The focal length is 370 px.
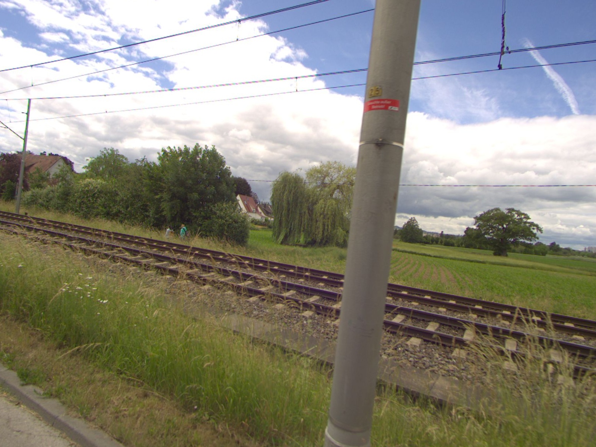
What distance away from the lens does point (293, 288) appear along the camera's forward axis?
900 centimetres

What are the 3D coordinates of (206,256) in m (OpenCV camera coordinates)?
(-3.22, 1.13, 12.91)

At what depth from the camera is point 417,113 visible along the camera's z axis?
173cm

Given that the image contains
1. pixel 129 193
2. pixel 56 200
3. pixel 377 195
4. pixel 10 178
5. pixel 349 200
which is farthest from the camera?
pixel 349 200

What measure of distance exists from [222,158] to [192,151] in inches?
93.5

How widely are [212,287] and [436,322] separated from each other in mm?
4705

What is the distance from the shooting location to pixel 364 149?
1791 millimetres

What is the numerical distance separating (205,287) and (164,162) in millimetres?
25927

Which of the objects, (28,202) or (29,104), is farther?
(28,202)

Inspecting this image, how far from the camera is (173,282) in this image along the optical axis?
8291 mm

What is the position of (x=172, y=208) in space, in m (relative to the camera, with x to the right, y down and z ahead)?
(-9.54, -1.13, 27.95)

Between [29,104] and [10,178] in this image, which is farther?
[10,178]

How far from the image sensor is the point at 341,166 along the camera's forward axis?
175 feet

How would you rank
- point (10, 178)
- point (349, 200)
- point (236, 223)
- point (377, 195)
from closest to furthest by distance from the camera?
point (377, 195) → point (236, 223) → point (10, 178) → point (349, 200)

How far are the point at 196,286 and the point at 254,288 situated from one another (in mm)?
1499

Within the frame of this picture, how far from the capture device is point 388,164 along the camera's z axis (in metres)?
1.72

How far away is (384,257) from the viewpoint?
1.66 meters

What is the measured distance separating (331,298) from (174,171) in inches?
865

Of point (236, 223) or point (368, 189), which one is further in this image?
point (236, 223)

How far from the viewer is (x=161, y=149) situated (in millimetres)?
31561

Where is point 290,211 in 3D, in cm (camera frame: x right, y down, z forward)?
(-107, -166, 5389)

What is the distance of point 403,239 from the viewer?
173 cm

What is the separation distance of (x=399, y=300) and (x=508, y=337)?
2951 millimetres
